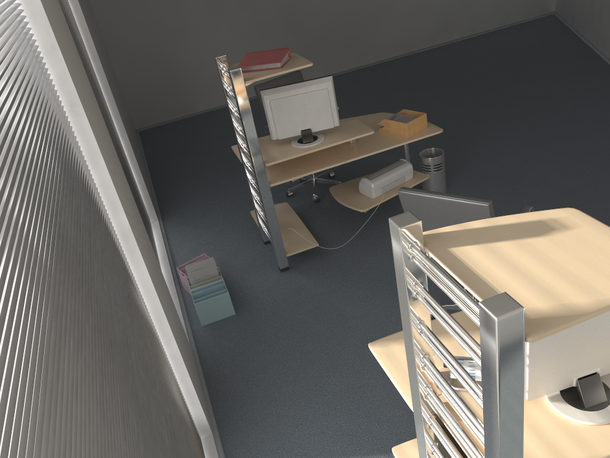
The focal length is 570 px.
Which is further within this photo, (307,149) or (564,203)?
(564,203)

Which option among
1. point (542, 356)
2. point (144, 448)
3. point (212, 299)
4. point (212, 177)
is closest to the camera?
point (144, 448)

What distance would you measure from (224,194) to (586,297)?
4675 mm

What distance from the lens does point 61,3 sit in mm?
3749

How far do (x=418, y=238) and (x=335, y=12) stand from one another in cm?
732

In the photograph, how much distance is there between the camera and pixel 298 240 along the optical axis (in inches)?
176

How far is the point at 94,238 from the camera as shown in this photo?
1824 millimetres

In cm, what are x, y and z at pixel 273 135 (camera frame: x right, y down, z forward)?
(-23, -67, 416)

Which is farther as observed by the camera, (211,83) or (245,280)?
(211,83)

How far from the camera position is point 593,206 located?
14.3 feet

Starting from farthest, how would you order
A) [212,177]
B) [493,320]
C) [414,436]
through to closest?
[212,177] > [414,436] > [493,320]

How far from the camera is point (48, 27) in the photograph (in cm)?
203

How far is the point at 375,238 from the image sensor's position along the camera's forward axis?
15.0 feet

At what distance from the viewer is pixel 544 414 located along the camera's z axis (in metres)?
1.81

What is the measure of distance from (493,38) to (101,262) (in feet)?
27.7

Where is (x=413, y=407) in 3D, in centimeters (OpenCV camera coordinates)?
(40, 66, 211)

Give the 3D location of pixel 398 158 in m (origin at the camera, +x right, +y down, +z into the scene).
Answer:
(0.94, -0.71, 5.76)

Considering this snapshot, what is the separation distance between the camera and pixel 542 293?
4.69 feet

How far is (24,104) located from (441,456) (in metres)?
1.77

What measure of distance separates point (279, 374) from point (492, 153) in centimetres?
323

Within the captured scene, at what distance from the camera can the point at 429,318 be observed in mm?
1843

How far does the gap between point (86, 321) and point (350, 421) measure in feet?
6.72

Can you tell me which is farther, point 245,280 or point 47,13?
point 245,280
